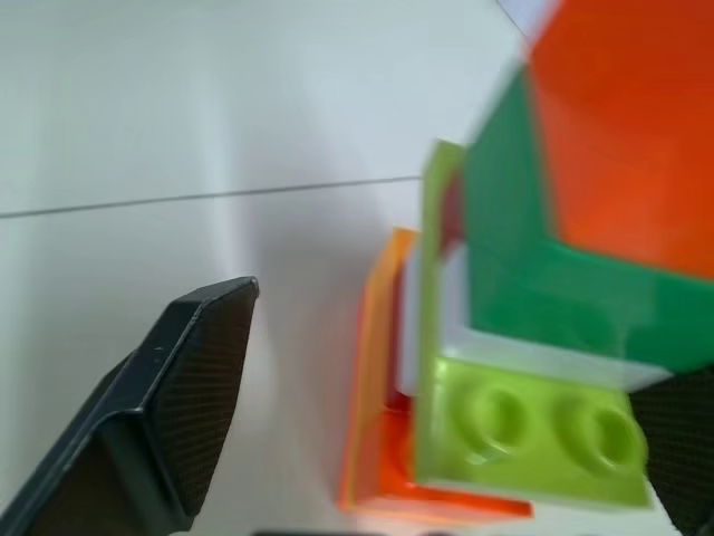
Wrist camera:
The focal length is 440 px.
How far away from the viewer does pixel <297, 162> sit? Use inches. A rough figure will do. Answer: 7 inches
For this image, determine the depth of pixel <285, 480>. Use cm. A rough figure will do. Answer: 12 centimeters
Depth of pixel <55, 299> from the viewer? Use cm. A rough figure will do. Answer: 14 centimeters
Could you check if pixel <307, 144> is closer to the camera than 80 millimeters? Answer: no
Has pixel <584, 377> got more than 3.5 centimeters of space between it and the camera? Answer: yes
